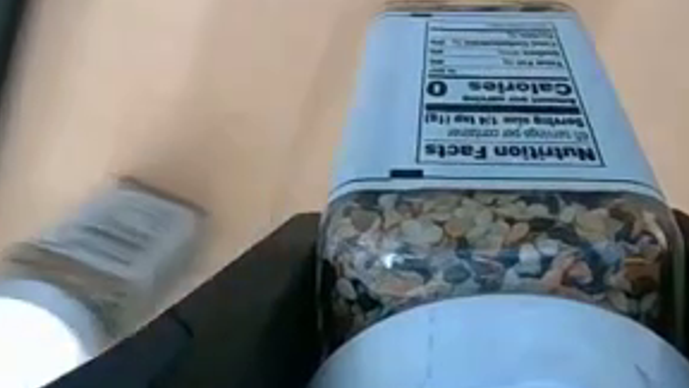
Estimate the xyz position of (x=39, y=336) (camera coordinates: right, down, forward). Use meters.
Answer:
(-0.082, 0.038, 0.220)

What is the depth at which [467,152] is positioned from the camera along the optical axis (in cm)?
9.3

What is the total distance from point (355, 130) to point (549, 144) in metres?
0.026

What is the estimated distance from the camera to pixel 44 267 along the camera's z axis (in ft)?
0.772

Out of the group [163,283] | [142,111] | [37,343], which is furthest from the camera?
[142,111]

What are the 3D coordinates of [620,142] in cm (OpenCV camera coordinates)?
(3.4, -0.6, 9.4)

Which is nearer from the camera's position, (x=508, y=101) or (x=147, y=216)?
(x=508, y=101)

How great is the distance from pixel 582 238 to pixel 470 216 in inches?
0.47

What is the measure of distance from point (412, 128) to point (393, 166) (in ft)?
0.033

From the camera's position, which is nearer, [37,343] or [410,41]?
[410,41]

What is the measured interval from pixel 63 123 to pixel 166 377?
269mm

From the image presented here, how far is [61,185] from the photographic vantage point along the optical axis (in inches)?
12.67

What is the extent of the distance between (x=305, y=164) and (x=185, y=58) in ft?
0.200

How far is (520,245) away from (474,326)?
0.047 feet

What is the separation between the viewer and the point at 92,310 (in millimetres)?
232

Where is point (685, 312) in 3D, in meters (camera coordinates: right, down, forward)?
(0.040, 0.014, 0.088)

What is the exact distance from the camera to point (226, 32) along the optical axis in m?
0.295

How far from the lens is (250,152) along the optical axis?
1.013 ft

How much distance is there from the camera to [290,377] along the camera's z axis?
88 mm

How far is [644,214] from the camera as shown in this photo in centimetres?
8.2

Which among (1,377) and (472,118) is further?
(1,377)

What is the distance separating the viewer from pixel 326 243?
8.8cm

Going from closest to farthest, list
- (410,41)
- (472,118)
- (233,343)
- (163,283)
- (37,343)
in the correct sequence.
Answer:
(233,343) < (472,118) < (410,41) < (37,343) < (163,283)
